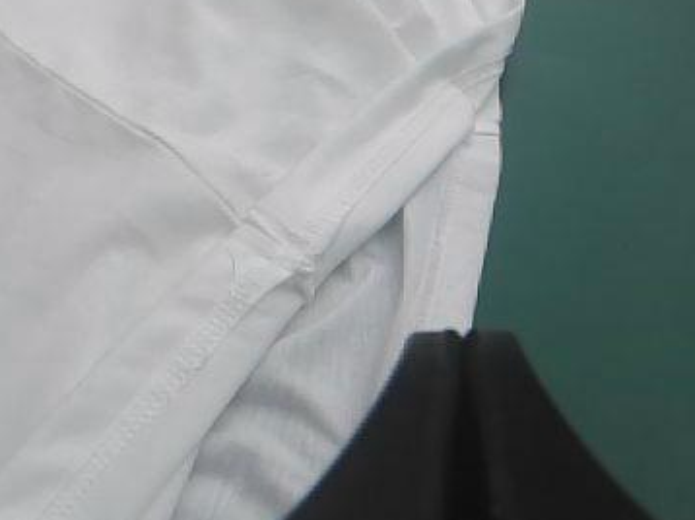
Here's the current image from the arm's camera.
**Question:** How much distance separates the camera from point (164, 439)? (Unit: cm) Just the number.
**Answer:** 26.0

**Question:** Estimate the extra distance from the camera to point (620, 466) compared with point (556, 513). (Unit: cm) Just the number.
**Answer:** 20.5

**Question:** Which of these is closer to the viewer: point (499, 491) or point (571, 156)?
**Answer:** point (499, 491)

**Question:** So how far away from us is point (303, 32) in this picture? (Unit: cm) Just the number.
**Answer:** 35.8

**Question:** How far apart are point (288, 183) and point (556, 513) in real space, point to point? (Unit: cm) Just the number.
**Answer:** 24.3

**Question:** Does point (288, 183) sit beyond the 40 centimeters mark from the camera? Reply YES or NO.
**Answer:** NO

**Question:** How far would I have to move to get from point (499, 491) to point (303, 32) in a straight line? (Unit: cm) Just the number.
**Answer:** 29.5

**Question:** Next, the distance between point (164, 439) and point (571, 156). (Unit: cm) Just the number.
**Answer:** 19.4

